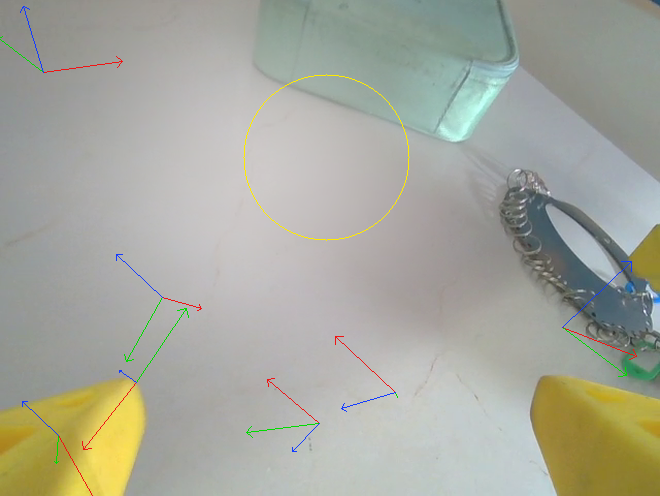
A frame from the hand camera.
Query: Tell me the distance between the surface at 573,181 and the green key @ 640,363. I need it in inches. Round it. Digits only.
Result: 9
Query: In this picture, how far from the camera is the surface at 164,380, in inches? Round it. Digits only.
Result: 9
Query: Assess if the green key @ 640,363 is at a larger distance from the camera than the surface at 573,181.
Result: no
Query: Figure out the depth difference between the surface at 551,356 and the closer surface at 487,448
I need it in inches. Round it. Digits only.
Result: 2
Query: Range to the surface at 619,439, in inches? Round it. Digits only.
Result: 3
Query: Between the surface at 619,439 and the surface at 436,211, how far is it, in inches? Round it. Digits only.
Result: 12
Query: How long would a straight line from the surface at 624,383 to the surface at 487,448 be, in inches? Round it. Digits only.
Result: 6
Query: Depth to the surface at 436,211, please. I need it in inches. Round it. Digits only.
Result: 14
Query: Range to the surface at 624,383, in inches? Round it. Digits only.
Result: 12
